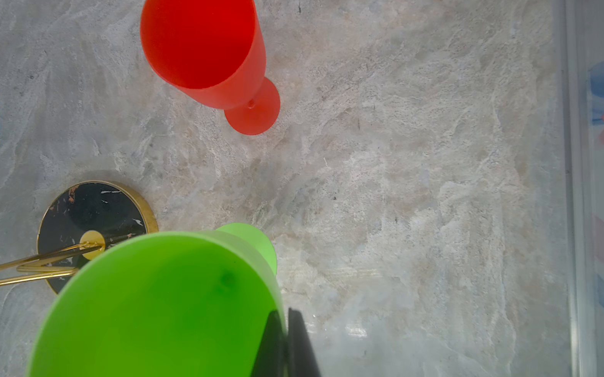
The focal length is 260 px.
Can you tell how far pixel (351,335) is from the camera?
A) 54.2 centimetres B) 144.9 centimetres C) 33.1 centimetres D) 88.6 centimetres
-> C) 33.1 centimetres
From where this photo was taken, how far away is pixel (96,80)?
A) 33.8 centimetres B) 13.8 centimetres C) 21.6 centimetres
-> A) 33.8 centimetres
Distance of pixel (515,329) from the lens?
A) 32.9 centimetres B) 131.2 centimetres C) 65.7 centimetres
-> A) 32.9 centimetres
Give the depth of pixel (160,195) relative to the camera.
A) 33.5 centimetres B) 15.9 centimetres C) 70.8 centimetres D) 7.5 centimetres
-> A) 33.5 centimetres
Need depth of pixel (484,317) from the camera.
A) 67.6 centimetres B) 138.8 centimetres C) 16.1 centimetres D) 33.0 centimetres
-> D) 33.0 centimetres
